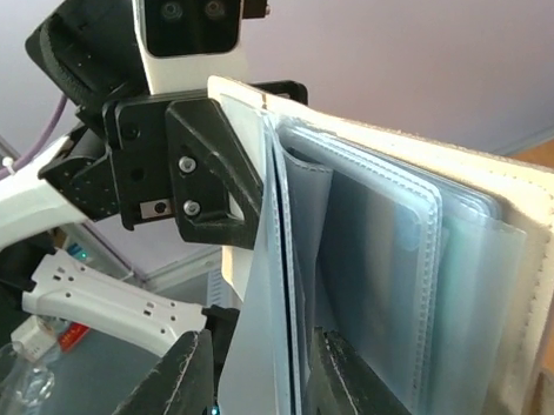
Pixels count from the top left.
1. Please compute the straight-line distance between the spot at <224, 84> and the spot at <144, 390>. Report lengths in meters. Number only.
0.141
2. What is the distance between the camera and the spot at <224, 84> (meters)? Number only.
0.185
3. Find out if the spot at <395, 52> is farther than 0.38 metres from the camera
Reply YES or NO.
YES
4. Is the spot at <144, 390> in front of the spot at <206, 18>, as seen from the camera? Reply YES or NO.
YES
